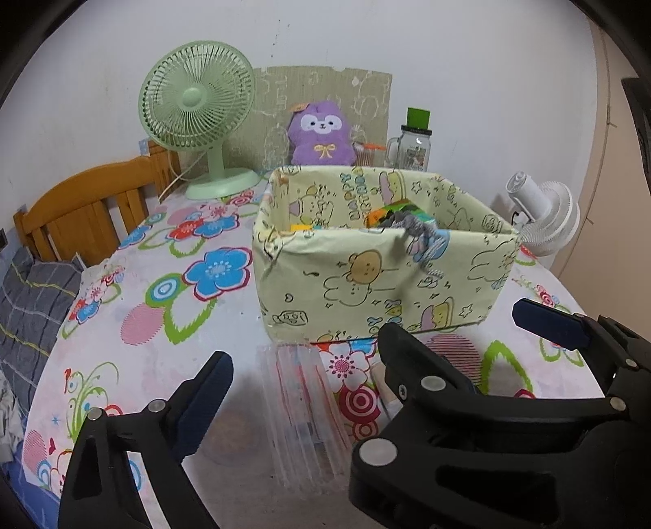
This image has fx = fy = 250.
Give the 3D distance separating the point at (233, 135) and the point at (127, 307).
Answer: I'd say 20.0 inches.
The point at (315, 88): more than 11 inches from the lens or not?
Answer: yes
Can you tell how far the point at (315, 280) is from the camera?
Answer: The camera is 5.6 inches from the point at (315, 280).
